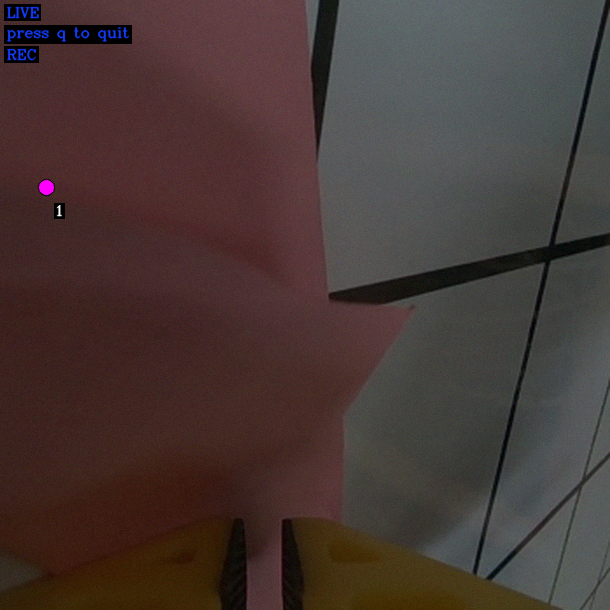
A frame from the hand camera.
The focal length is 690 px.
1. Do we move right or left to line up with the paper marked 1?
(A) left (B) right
A
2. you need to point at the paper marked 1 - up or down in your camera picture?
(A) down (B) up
B
